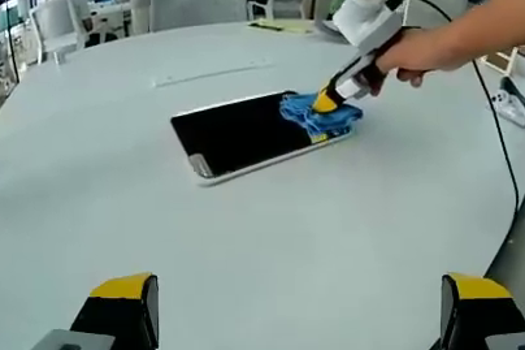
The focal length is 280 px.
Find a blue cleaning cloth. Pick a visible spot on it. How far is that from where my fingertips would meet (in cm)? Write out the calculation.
Where the fingertips would meet: at (287, 262), depth: about 12.4 cm
Blue cleaning cloth: at (295, 106), depth: about 42.4 cm
Ahead = object depth - fingertip depth = 42.4 - 12.4 = 30.0 cm
Right of the fingertips: about 0.7 cm
Down from the fingertips: about -12.8 cm
Straight-line distance = sqrt(ahead^2 + right^2 + down^2) = sqrt(30.0^2 + 0.7^2 + (-12.8)^2) = 32.6 cm
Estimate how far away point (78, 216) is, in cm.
23.4
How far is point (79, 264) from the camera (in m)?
0.190
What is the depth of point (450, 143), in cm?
43.1
